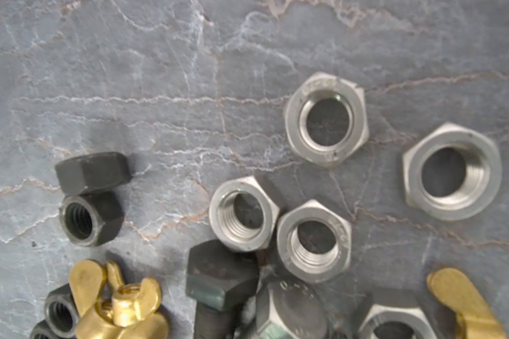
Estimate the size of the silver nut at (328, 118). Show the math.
True span ≈ 2.5 cm
Edge pixels: (285, 124), (366, 114)
Span in the image = √((366 − 285)² + (124 − 114)²) = 82 px
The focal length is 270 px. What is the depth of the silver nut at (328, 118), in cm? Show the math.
Depth = focal length × true span / span in the image = 270 × 2.5 / 82 = 8.2 cm
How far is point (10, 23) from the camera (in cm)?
11.5
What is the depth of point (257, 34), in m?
0.09
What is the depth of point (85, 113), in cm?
11.4
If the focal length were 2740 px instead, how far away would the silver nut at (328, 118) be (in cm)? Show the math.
Depth = focal length × true span / span in the image = 2740 × 2.5 / 82 = 83.5 cm
